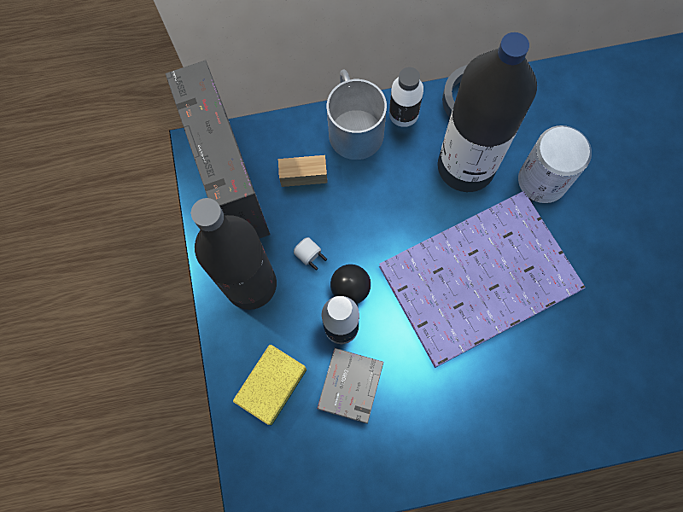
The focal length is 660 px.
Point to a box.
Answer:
[214,144]

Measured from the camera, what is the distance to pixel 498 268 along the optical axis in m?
0.938

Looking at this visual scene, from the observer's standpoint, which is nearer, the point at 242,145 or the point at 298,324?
the point at 298,324

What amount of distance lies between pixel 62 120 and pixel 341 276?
1.491 m

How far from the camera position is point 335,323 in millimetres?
825

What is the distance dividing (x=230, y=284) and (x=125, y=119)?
141.9 cm

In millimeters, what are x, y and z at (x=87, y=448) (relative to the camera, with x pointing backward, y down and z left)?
(-1762, 513, 676)

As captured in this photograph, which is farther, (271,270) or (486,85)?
(271,270)

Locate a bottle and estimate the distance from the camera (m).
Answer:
[341,319], 0.804 m

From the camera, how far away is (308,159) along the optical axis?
971 mm

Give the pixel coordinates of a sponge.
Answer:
[270,385]

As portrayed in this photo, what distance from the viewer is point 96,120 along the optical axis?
6.675 feet

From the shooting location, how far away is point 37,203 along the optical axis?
77.21 inches

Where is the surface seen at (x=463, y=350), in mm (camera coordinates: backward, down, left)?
(-907, 129, -167)

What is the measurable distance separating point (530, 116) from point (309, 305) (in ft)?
1.475

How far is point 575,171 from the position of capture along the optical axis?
2.877ft

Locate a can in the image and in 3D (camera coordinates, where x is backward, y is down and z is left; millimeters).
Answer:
[554, 164], at (-879, -122, -283)

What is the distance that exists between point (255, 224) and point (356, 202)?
16.3 centimetres

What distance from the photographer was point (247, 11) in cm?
126.8

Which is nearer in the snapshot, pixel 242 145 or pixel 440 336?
pixel 440 336

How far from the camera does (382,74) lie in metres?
1.585
